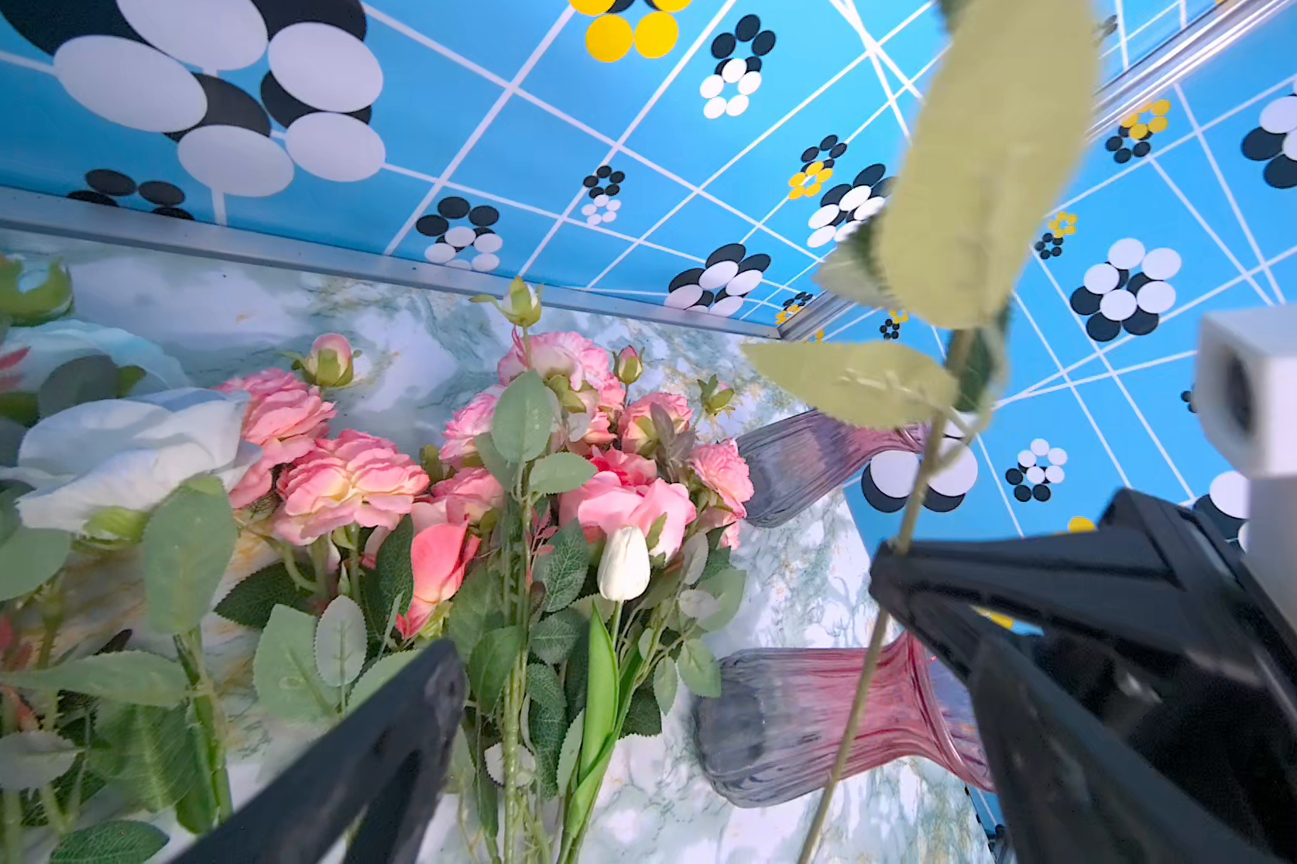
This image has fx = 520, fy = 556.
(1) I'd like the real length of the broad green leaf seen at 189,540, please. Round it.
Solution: About 6 centimetres
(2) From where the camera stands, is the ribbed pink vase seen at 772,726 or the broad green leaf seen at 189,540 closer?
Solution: The broad green leaf
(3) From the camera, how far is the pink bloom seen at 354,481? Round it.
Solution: About 28 centimetres
